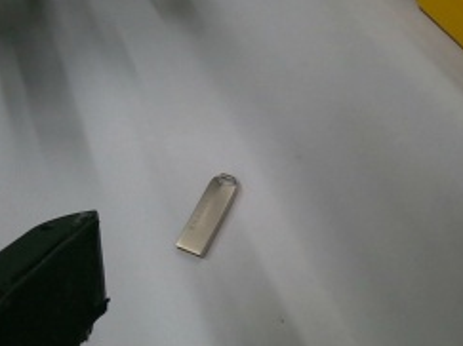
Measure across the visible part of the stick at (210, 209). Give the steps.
True span ≈ 4.0 cm
Endpoints: (188, 251), (230, 174)
Span in the image = sqrt((230 - 188)^2 + (251 - 174)^2) = 88 px
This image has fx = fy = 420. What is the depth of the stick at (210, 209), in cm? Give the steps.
Depth = focal length * true span / span in the image = 420 * 4.0 / 88 = 19.1 cm
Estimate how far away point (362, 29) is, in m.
0.229
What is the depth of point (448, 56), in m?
0.213
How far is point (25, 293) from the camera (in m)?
0.062
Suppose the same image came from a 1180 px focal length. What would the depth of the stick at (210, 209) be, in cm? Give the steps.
Depth = focal length * true span / span in the image = 1180 * 4.0 / 88 = 53.6 cm
